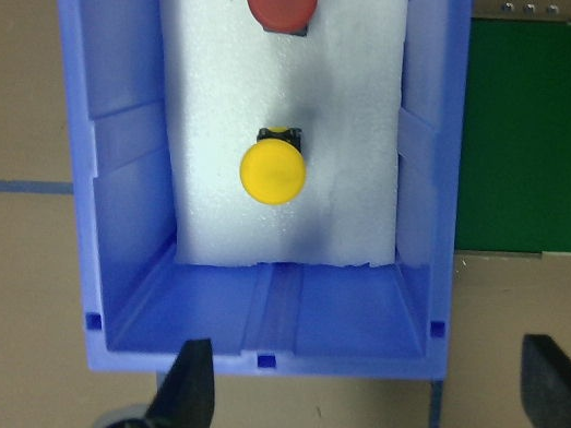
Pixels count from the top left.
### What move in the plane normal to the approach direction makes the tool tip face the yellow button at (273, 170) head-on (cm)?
4 cm left, 4 cm up.

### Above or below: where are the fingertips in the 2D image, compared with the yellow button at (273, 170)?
Below.

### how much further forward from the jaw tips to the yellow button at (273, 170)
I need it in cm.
14 cm.

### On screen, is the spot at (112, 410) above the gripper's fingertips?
No.

